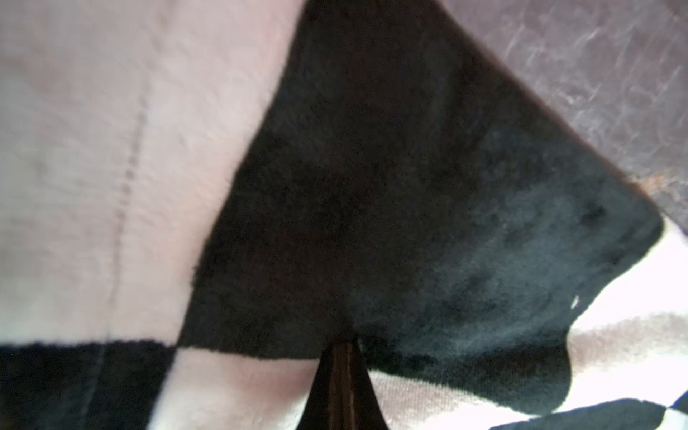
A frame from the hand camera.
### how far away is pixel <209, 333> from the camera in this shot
8.0 centimetres

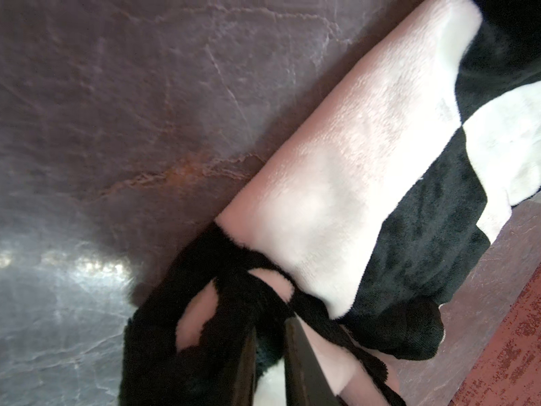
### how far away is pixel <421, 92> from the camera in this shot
11.6 centimetres

